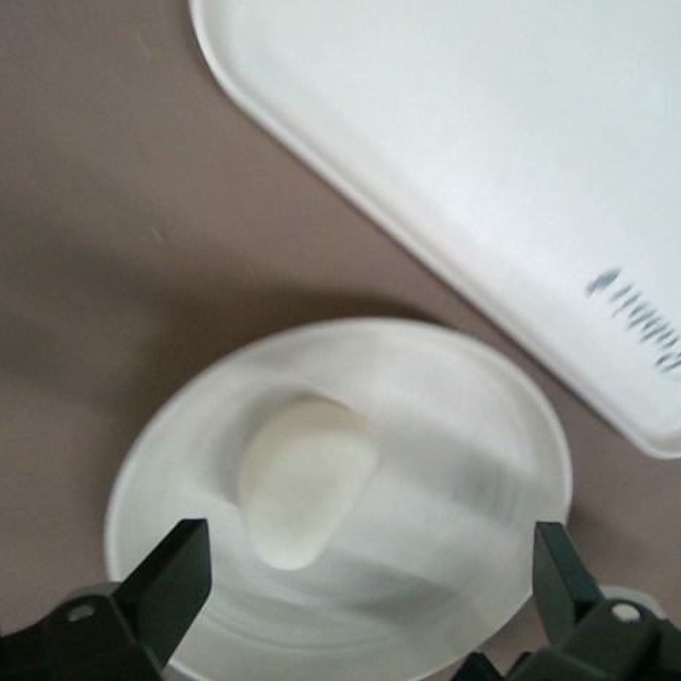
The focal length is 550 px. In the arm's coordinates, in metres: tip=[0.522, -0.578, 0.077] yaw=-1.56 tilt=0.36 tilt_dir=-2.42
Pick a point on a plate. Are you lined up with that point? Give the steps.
Plate: pixel (422, 573)
Going straight down, the gripper lands at: (343, 452)
Offset right in the picture ~ 0.036 m
Offset up in the picture ~ -0.086 m
Picture right, in the arm's axes = (cos(yaw), sin(yaw)) = (cos(-1.56), sin(-1.56)) = (0.011, -1.000)
Picture up, in the arm's axes = (-sin(yaw), cos(yaw)) = (1.000, 0.011)
Move = offset right * picture right + offset up * picture up = 0.036 * (0.011, -1.000) + (-0.086) * (1.000, 0.011) = (-0.086, -0.037) m
Goal = tip + move = (0.522, -0.578) + (-0.086, -0.037) = (0.436, -0.615) m
Length of the move = sqrt((-0.086)**2 + (-0.037)**2) = 0.094 m
Lined up (within 0.02 m)? 0.094 >= 0.02, so no
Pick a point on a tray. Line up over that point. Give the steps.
Tray: pixel (626, 173)
Going straight down, the gripper lands at: (343, 452)
Offset right in the picture ~ 0.122 m
Offset up in the picture ~ 0.101 m
Picture right, in the arm's axes = (cos(yaw), sin(yaw)) = (cos(-1.56), sin(-1.56)) = (0.011, -1.000)
Picture up, in the arm's axes = (-sin(yaw), cos(yaw)) = (1.000, 0.011)
Move = offset right * picture right + offset up * picture up = 0.122 * (0.011, -1.000) + 0.101 * (1.000, 0.011) = (0.102, -0.121) m
Goal = tip + move = (0.522, -0.578) + (0.102, -0.121) = (0.624, -0.699) m
Length of the move = sqrt(0.102**2 + (-0.121)**2) = 0.158 m
Already lined up (within 0.02 m)? 0.158 >= 0.02, so no
